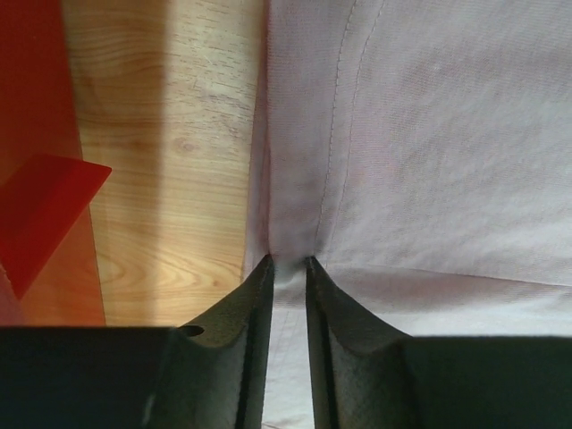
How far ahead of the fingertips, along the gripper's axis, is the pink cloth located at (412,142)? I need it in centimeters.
About 1.0 centimeters
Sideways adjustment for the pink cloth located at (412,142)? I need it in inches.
1.6 inches to the right
